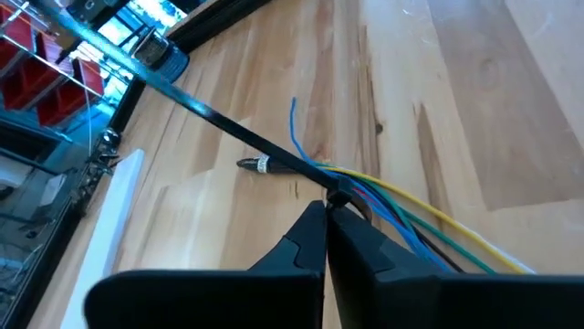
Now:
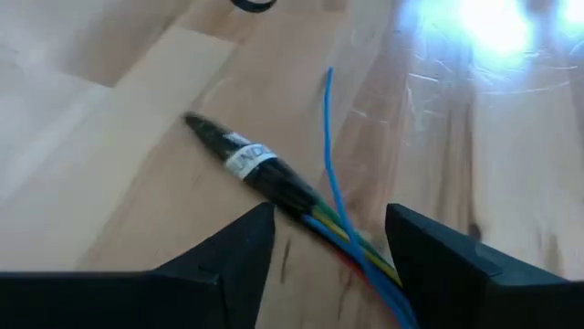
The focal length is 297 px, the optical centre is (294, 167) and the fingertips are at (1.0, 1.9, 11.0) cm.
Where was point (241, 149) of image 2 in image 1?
[258, 161]
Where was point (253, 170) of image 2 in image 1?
[268, 166]
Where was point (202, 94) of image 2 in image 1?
[243, 149]
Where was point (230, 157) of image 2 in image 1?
[257, 167]
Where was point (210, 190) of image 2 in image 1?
[260, 185]
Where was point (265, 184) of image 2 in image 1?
[275, 167]
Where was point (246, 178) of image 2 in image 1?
[267, 170]
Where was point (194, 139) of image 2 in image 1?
[246, 170]
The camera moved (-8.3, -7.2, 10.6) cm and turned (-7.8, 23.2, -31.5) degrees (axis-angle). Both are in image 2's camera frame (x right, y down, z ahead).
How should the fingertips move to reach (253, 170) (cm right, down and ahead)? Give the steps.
Match in image 1: (268, 166)
Lens distortion: small
Without the rotation = (268, 166) rotated by (7.8, -23.2, 31.5) degrees = (157, 73)
Parallax in y = 73 − 170 = -97 px
Pixels from centre = 73 − 167 = -94 px
Depth = (focal length × move down − pixels from centre × move ahead) ÷ parallax = (297 × (-7.2) − (-94) × 10.6) ÷ (-97) = (-2138.4 − (-996.4)) ÷ (-97) = -1142 ÷ (-97) = 11.8 cm
Right of the camera = (x − centre x) × depth ÷ focal length = (253 − 294) × 11.8 ÷ 297 = -1.6 cm
Down from the camera = (y − centre y) × depth ÷ focal length = (170 − 167) × 11.8 ÷ 297 = 0.1 cm
Offset = (right, down, depth) − fingertips = (-1.6, 0.1, 11.8) − (1.0, 1.9, 11.0) = (-2.6, -1.8, 0.8) cm
Would the fingertips close on that exact spot? maybe
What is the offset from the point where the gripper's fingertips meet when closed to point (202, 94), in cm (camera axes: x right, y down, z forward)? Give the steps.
Match in image 1: (243, 149)
Lens distortion: small
Without the rotation = (243, 149) rotated by (7.8, -23.2, 31.5) degrees = (139, 38)
Parallax in x = 139 − 202 = -63 px
Pixels from centre = 139 − 294 = -155 px
Depth = (focal length × move right − pixels from centre × move ahead) ÷ parallax = (297 × (-8.3) − (-155) × 10.6) ÷ (-63) = (-2465.1 − (-1643)) ÷ (-63) = -822.1 ÷ (-63) = 13.0 cm
Right of the camera = (x − centre x) × depth ÷ focal length = (202 − 294) × 13.0 ÷ 297 = -4.0 cm
Down from the camera = (y − centre y) × depth ÷ focal length = (94 − 167) × 13.0 ÷ 297 = -3.2 cm
Offset = (right, down, depth) − fingertips = (-4.0, -3.2, 13.0) − (1.0, 1.9, 11.0) = (-5.0, -5.1, 2.0) cm
Would the fingertips close on that exact spot? no
